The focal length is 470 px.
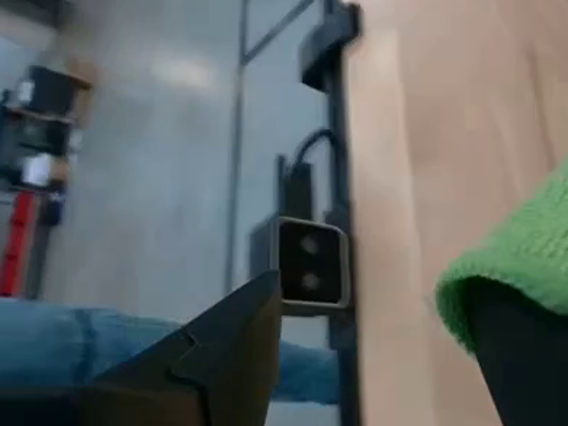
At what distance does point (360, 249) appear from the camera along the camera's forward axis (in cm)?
25.0

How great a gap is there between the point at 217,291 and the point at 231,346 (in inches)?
82.03

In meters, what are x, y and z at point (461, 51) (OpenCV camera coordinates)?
(0.086, -0.078, 0.219)

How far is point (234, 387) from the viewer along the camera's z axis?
7.0cm

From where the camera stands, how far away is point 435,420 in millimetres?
191

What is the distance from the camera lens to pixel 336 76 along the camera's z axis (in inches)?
11.86

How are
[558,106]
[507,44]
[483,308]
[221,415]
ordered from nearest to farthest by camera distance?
1. [221,415]
2. [483,308]
3. [558,106]
4. [507,44]

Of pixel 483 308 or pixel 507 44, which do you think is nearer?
pixel 483 308

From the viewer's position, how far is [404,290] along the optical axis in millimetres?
219

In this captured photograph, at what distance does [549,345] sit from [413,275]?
0.15 meters

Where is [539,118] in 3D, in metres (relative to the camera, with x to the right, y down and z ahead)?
(0.102, -0.038, 0.178)

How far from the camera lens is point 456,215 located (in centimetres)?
20.3

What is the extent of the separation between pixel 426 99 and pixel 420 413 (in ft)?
0.49

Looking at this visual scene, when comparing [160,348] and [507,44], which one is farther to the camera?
[507,44]

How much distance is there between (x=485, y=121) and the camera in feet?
0.66

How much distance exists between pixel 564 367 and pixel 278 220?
17.4cm

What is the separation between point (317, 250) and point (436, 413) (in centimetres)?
9.2

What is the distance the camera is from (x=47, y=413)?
0.04 m

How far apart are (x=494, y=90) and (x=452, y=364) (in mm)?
119

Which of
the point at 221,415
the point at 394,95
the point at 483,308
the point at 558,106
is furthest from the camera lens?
the point at 394,95

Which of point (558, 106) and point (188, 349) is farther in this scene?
point (558, 106)

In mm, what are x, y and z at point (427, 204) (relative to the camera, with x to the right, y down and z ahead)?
(68, -4, 218)

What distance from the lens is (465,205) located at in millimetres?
200
